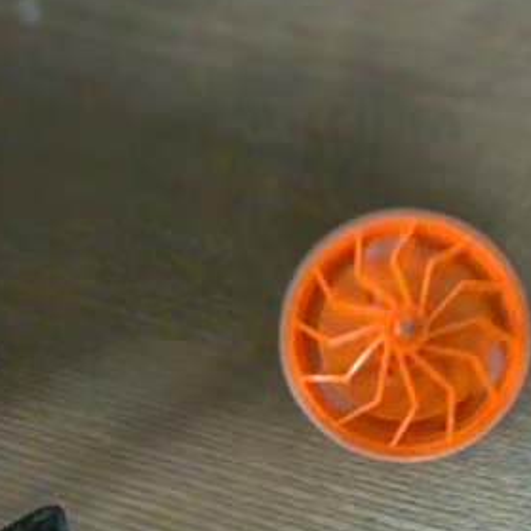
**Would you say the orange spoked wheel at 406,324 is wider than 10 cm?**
no

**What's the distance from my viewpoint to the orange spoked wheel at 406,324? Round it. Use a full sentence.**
The distance between the lens and the orange spoked wheel at 406,324 is 12 cm.

